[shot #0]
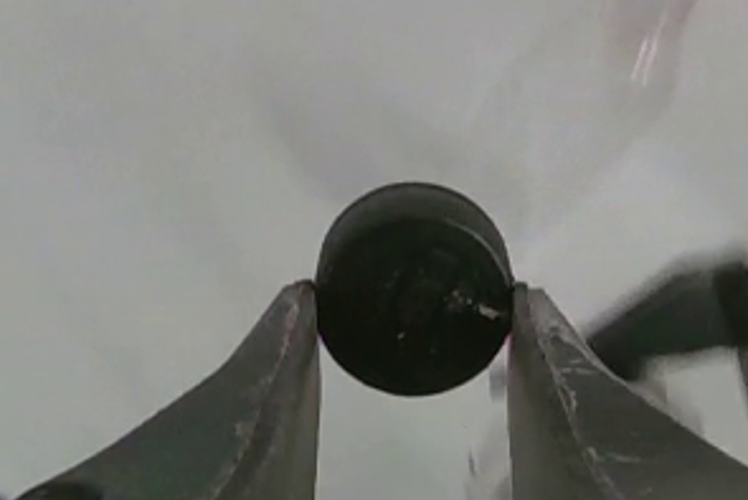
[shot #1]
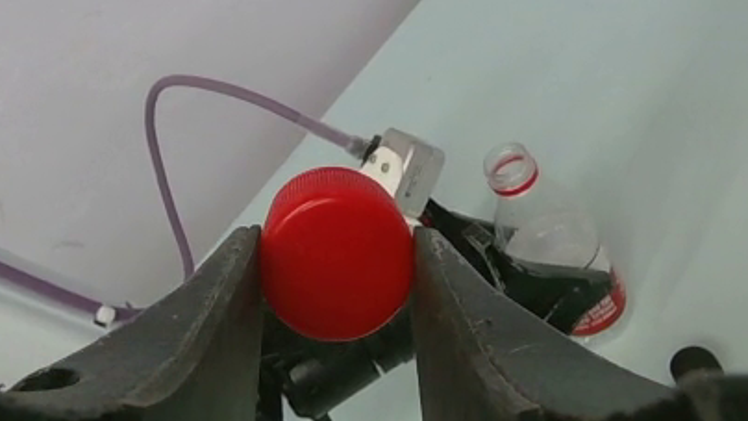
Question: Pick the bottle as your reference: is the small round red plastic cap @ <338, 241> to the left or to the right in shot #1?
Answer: left

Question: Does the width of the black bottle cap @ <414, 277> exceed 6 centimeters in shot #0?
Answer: Nope

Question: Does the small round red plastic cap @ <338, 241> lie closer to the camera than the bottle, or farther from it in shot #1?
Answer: closer

